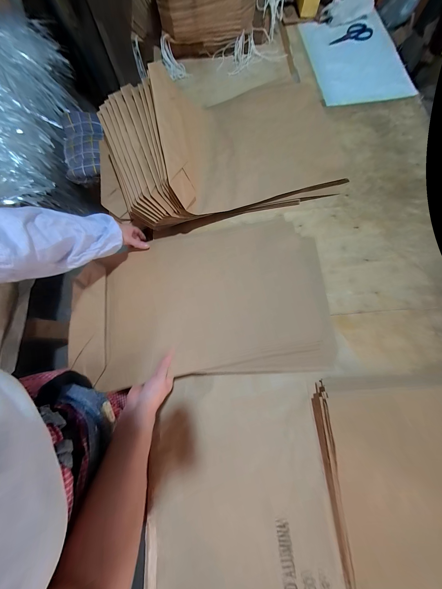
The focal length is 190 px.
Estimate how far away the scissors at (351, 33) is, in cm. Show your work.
Edge pixels: (331, 41), (372, 36)
True span across the view ≈ 16.9 cm
Span in the image = √((372 - 331)² + (41 - 36)²) = 41 px
Depth = focal length · true span / span in the image = 190 · 16.9 / 41 = 78.3 cm
